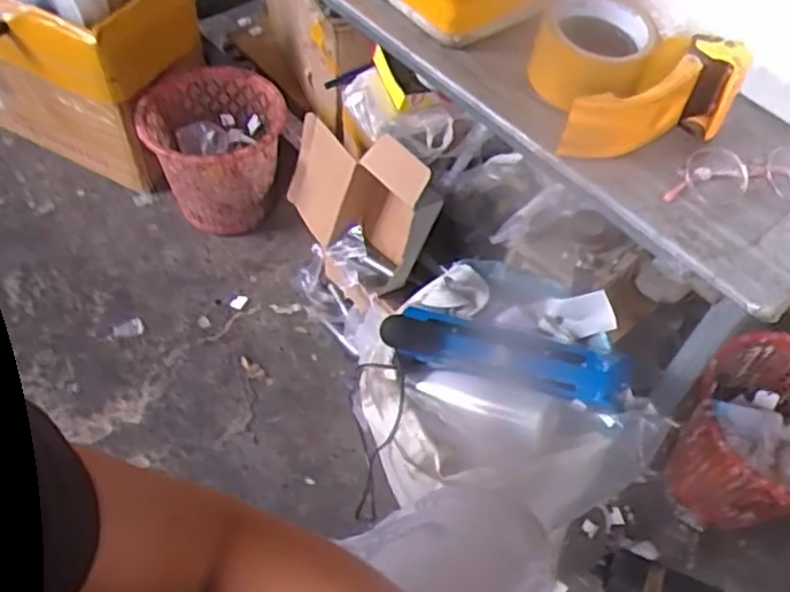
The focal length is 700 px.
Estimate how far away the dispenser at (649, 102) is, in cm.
56.3
